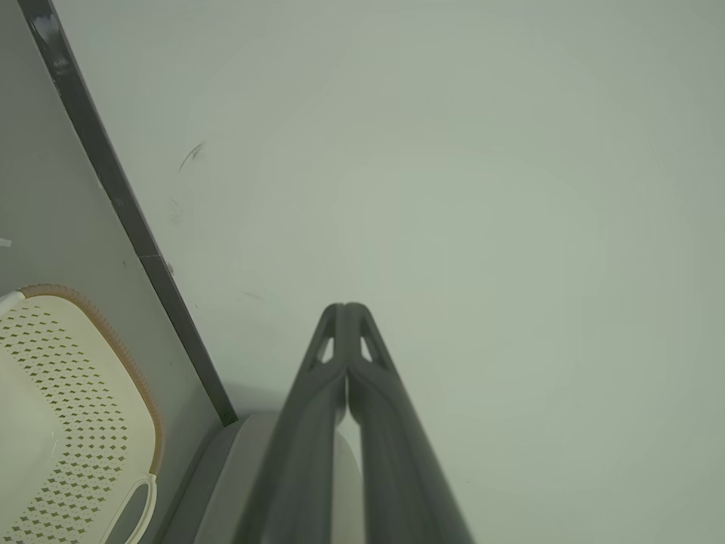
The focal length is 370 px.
point (x=495, y=183) depth from viewpoint:
51 cm
more distant: point (x=239, y=142) or point (x=205, y=256):
Point (x=205, y=256)
point (x=341, y=214) / point (x=569, y=128) distance:
32 cm
distance camera to point (x=341, y=214):
56 cm
point (x=117, y=94) z distance from camera:
48 cm
camera-to-point (x=483, y=159) distance:
50 cm
range to point (x=569, y=128):
46 cm
range point (x=239, y=142) to point (x=117, y=94):
18 cm
